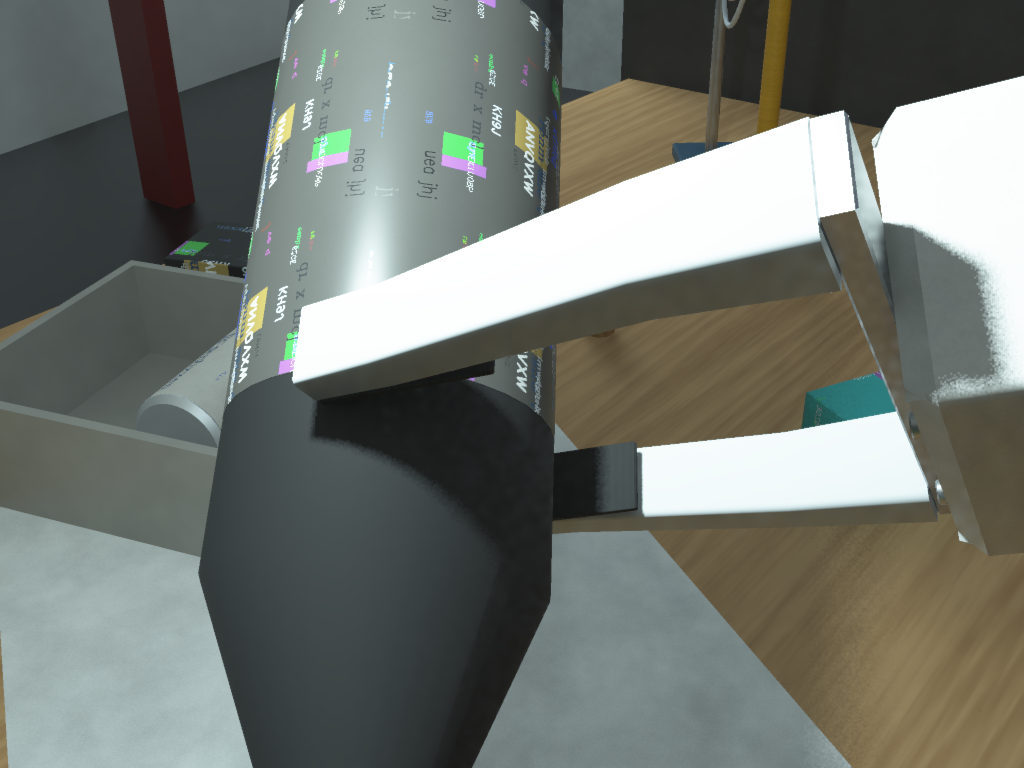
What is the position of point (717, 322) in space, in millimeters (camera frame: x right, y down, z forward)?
(162, -49, 912)

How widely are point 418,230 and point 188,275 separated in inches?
24.11

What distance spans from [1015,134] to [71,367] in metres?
0.717

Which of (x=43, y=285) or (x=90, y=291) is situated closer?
(x=90, y=291)

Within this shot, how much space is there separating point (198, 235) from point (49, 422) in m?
0.280

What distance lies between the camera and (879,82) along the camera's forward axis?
51.37 inches

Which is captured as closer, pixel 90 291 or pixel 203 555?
pixel 203 555

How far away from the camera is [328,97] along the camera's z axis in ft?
0.883

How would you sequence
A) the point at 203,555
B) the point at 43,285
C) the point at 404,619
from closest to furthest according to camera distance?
the point at 404,619 → the point at 203,555 → the point at 43,285

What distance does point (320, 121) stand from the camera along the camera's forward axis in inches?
10.51

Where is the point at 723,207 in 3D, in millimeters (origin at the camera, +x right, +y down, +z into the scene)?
(32, -27, 177)

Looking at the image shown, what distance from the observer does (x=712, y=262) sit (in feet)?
0.573

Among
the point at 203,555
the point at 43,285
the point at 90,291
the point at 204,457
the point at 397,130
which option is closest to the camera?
the point at 203,555

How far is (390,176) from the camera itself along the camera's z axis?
254 mm

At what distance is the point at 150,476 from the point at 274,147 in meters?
0.411

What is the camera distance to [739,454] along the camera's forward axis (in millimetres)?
279

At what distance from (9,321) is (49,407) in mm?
1821

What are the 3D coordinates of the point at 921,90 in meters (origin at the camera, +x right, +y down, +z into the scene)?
(0.453, -0.325, 1.279)

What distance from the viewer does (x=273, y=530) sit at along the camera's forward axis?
0.222 m

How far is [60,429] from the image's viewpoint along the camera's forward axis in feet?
2.149

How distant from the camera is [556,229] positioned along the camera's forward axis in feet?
0.640

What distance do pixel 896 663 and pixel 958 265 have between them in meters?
0.453

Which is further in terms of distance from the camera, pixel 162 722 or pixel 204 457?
pixel 204 457
